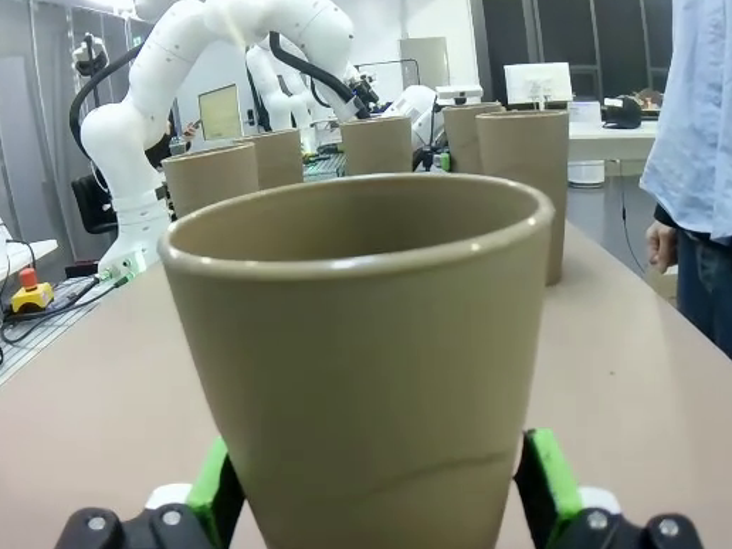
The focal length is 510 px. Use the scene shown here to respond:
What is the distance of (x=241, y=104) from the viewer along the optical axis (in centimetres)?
322.9

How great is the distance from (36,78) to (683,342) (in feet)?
15.551

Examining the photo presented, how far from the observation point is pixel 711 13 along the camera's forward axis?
0.440 meters

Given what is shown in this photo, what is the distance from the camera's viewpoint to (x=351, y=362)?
7.0 cm

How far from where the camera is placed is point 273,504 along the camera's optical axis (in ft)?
0.298

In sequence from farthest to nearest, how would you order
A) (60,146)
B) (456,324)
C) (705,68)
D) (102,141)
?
(60,146)
(102,141)
(705,68)
(456,324)

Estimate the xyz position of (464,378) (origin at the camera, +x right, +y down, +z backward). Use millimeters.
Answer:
(15, 15, -74)

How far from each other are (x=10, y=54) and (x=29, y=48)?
0.266 meters

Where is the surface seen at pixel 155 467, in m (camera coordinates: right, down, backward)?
(-0.126, 0.116, -0.273)

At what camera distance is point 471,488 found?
8.7 cm

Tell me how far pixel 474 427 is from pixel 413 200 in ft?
0.209

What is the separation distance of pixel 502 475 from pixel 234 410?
0.175ft

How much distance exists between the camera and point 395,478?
79 millimetres

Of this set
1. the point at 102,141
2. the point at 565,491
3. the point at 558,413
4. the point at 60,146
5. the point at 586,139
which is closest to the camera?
the point at 565,491

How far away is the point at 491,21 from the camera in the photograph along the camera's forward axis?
548.8cm

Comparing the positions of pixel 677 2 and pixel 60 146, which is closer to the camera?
pixel 677 2

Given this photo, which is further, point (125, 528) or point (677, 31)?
point (677, 31)

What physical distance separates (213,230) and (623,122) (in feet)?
7.121

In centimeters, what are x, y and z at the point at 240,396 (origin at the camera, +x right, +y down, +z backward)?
(-2.0, 2.0, -7.9)

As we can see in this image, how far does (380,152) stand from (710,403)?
432 mm

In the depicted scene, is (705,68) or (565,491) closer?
(565,491)

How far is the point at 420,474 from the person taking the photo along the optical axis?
0.261 feet

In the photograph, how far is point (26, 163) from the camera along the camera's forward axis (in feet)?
11.360
